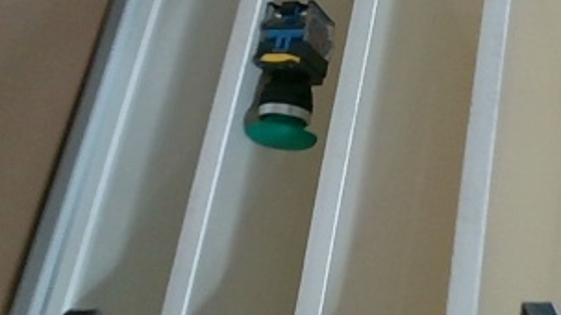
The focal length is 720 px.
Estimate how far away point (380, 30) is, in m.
0.363
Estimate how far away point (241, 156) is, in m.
0.372
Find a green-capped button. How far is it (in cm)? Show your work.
Location: (284, 78)
Edges: (275, 146), (302, 1)
Size in the image = sqrt((302 - 275)**2 + (146 - 1)**2) = 147 px
Real size ~ 8.2 cm
Distance from the camera = focal length * real size / size in the image = 720 * 8.2 / 147 = 40.2 cm
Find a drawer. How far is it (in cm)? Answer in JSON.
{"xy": [319, 232], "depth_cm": 31.7}
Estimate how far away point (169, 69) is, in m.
0.417
